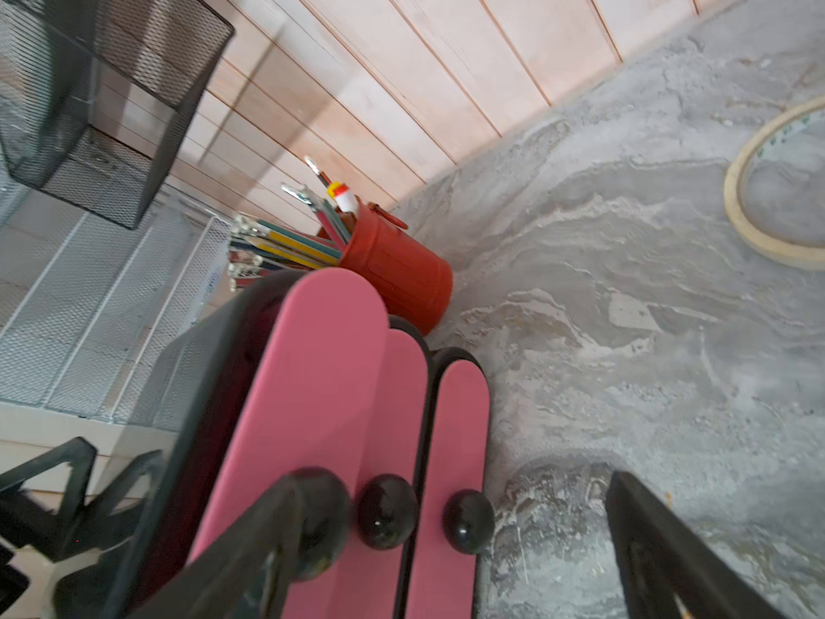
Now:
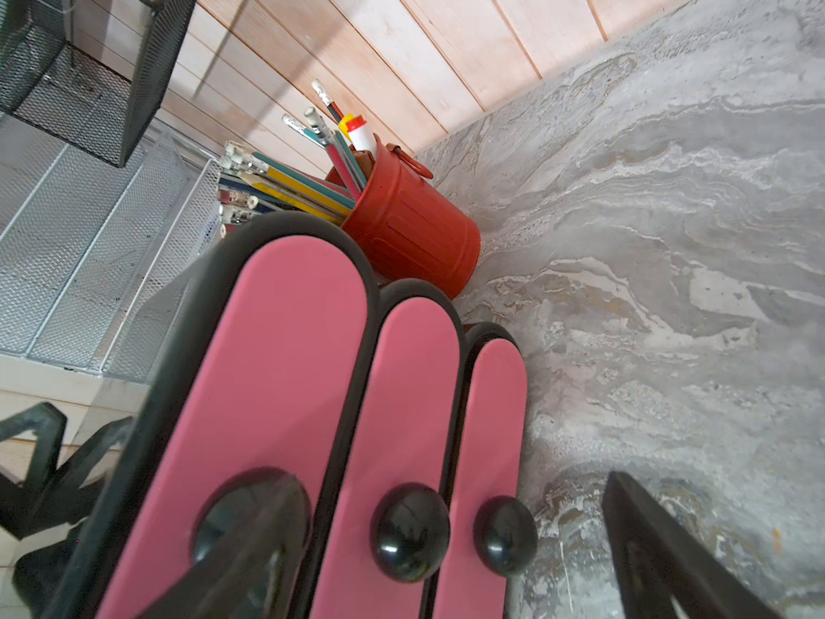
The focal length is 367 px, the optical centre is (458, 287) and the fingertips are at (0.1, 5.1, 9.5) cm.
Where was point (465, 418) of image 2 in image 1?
[433, 428]
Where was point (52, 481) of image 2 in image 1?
[83, 512]
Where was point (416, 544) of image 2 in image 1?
[389, 518]
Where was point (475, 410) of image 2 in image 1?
[441, 421]
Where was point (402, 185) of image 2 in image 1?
[380, 237]
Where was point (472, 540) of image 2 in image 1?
[441, 527]
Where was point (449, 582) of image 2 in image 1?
[422, 567]
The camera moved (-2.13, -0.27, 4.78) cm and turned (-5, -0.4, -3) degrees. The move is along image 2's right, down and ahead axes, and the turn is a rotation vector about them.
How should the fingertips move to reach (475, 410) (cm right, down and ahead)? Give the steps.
In image 1: (441, 421)
Lens distortion: small
With the camera's turn undone = (441, 421) rotated by (5, 0.4, 3) degrees = (438, 385)
Parallax in x = 438 − 475 = -37 px
Pixels from centre = 438 − 458 = -20 px
Depth = (focal length × move right − pixels from centre × move ahead) ÷ parallax = (367 × (-2.13) − (-20) × 4.78) ÷ (-37) = (-781.71 − (-95.6)) ÷ (-37) = -686.11 ÷ (-37) = 18.5 cm
Right of the camera ≈ 0.9 cm
Down from the camera ≈ 5.8 cm
From the fingertips = (right, down, depth) − fingertips = (0.9, 5.8, 18.5) − (0.1, 5.1, 9.5) = (0.8, 0.7, 9.0) cm
Would the fingertips close on that exact spot? no
